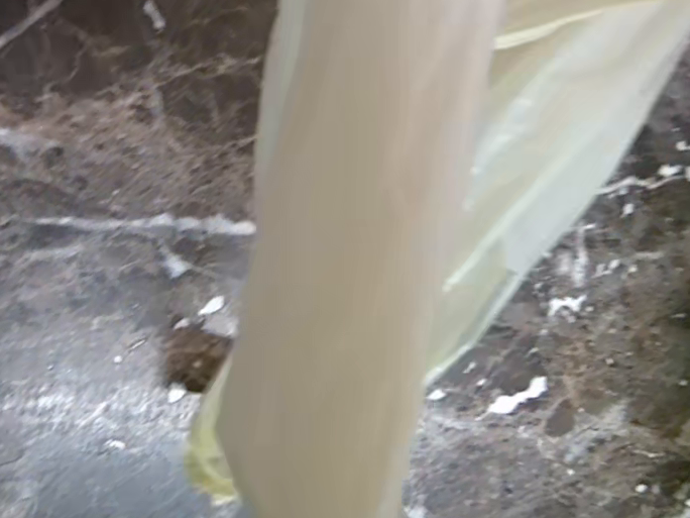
### what is distance of the point at (252, 5) to the camera
[centimetres]
~22 cm

### In this picture, how far from the camera is the point at (173, 480) (centimetres)?
~25 cm

### From the point at (252, 5), how far is the point at (134, 198) (centimetres)?
~7 cm

### Is the separation between the point at (219, 87) and the camera under 50 cm?
yes

### What's the distance from my viewpoint to the point at (146, 459) (centimetres)?
~24 cm

### how far between the point at (146, 459) and the point at (179, 269)
[centimetres]
~6 cm

